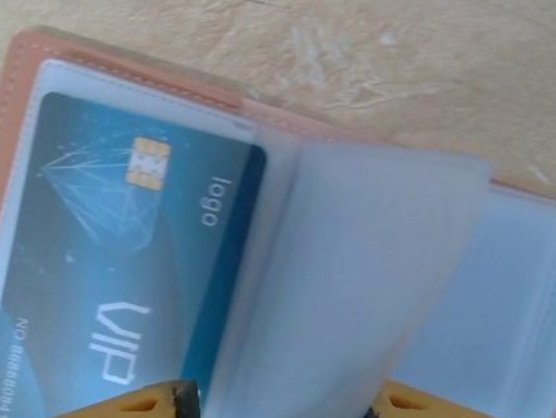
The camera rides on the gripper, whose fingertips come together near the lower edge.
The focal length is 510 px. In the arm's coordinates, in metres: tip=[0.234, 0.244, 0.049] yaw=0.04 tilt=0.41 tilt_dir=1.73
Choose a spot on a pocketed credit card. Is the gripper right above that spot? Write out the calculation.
Pocketed credit card: at (137, 209)
Going straight down, the gripper lands at: (280, 365)
Offset right in the image ≈ -0.034 m
Offset up in the image ≈ 0.035 m
Image right, in the arm's axes = (cos(yaw), sin(yaw)) = (cos(0.04), sin(0.04)) = (0.999, 0.040)
Image up, in the arm's axes = (-sin(yaw), cos(yaw)) = (-0.040, 0.999)
Move = offset right * image right + offset up * image up = -0.034 * (0.999, 0.040) + 0.035 * (-0.040, 0.999) = (-0.035, 0.034) m
New position = tip + move = (0.234, 0.244) + (-0.035, 0.034) = (0.199, 0.278) m
Length of the move = sqrt((-0.035)^2 + 0.034^2) = 0.049 m
Lined up (within 0.02 m)? 0.049 >= 0.02, so no
